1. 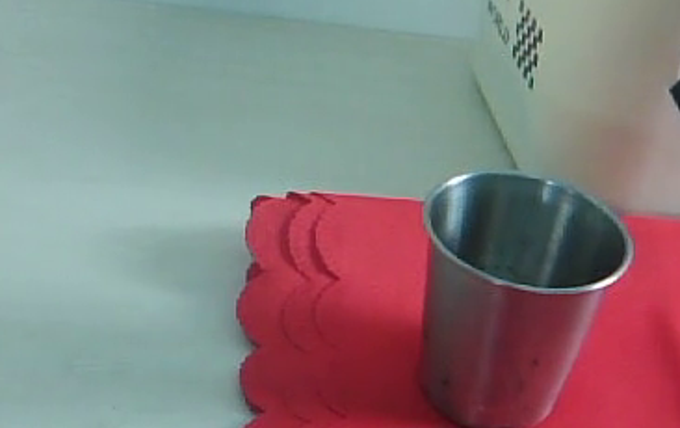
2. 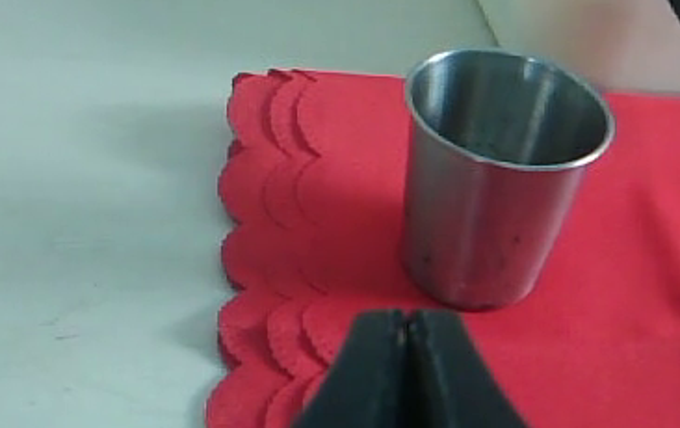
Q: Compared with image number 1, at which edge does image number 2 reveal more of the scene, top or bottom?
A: bottom
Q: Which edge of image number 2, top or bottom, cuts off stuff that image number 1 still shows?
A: top
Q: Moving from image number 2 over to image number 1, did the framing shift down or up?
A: up
